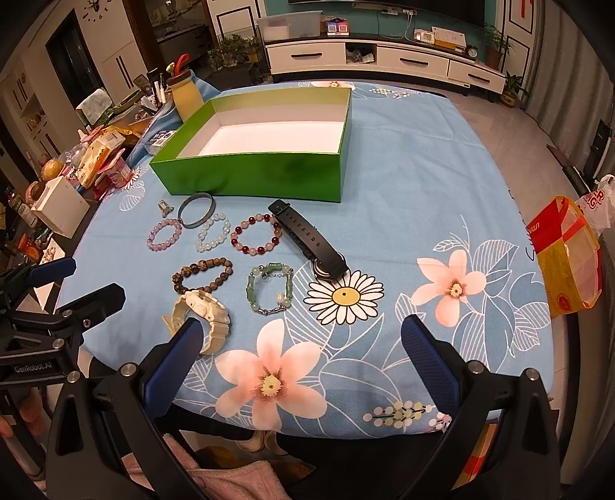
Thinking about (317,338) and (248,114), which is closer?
(317,338)

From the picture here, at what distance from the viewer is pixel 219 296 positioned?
24.1cm

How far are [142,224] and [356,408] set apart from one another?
1.264 ft

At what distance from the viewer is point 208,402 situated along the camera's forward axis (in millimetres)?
182

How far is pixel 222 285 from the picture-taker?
247mm

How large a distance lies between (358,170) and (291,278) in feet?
0.591

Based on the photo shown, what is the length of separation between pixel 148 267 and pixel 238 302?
0.151 meters

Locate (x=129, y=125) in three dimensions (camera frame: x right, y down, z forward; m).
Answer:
(-0.487, -0.349, 0.457)

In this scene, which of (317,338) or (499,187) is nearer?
(317,338)

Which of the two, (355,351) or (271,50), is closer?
(355,351)

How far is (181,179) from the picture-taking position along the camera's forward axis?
11.81 inches

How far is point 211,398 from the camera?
184 mm

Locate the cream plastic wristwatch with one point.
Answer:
[201, 317]

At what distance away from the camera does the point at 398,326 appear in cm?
20.3

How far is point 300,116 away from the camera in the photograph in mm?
388

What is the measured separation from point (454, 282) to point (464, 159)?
0.775ft

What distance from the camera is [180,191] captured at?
32.6cm

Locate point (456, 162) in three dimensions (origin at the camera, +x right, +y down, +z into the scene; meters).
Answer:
(0.248, -0.144, 0.308)
